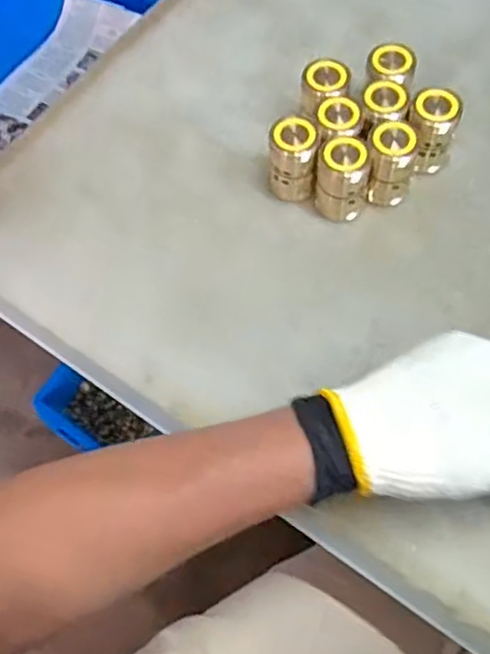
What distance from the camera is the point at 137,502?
1.093 feet

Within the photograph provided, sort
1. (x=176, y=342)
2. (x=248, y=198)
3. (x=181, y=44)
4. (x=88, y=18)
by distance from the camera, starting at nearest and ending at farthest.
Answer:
(x=176, y=342) → (x=248, y=198) → (x=181, y=44) → (x=88, y=18)

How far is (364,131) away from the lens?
18.68 inches

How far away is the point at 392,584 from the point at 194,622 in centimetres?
18.3

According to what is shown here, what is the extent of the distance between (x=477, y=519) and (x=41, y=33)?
38.53 inches

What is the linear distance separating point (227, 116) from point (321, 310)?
20.4cm

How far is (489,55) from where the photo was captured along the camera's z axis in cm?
55.4

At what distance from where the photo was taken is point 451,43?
564 millimetres

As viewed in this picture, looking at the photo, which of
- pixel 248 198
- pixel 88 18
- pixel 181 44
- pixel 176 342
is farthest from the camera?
pixel 88 18

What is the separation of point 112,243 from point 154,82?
0.171 meters

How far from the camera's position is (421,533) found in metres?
0.410

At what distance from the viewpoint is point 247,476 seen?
1.122 feet

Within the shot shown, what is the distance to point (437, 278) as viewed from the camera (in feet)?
1.567

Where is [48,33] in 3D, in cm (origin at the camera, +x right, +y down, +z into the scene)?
(-32.7, -48.7, 101.7)

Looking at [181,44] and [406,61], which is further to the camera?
[181,44]

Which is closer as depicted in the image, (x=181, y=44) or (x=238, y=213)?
(x=238, y=213)

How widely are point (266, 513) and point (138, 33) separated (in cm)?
48.2

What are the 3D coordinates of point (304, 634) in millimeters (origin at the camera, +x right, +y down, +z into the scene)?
(45, 228, 486)

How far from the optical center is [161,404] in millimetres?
458

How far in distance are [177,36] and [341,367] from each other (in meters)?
0.368

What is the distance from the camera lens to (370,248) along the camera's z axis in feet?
1.630

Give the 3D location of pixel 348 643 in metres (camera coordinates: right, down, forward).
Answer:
(0.077, 0.234, 0.484)

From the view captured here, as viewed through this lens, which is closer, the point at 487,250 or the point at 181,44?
the point at 487,250
